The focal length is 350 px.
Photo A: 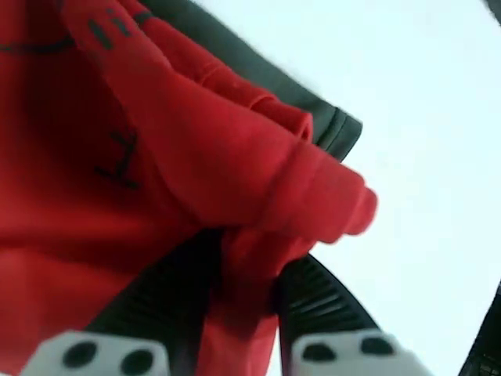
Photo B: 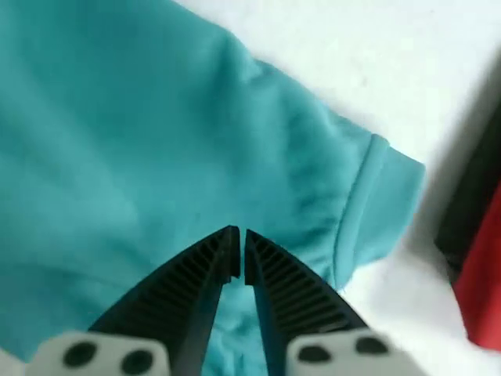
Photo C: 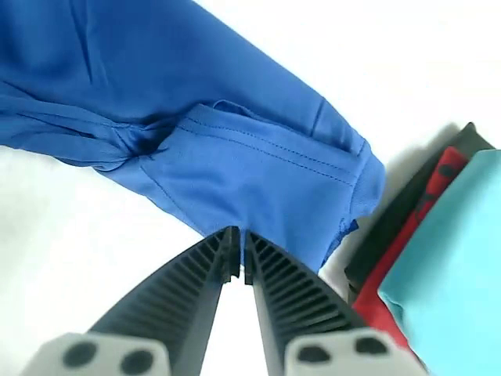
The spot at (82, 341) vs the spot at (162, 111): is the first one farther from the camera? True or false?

false

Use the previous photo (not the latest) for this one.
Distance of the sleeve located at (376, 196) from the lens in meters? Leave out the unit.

0.174

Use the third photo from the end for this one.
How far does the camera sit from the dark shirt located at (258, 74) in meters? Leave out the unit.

0.177

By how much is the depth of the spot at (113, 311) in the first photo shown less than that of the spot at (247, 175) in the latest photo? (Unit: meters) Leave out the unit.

0.127

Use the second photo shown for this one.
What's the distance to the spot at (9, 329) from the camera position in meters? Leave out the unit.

0.172

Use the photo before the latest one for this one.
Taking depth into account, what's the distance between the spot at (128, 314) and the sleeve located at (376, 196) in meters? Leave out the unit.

0.128

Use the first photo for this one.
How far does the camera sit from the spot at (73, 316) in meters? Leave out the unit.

0.126

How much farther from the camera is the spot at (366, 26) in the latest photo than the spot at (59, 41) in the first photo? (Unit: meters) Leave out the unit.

0.115

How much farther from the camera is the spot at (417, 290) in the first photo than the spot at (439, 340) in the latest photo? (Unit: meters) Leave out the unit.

0.091

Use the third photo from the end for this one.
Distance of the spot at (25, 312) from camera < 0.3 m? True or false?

true

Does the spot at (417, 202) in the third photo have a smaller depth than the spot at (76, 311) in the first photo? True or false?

false

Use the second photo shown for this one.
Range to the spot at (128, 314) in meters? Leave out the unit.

0.087

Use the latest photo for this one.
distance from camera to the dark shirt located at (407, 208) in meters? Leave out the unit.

0.237

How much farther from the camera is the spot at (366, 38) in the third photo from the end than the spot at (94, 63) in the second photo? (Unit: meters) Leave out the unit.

0.062

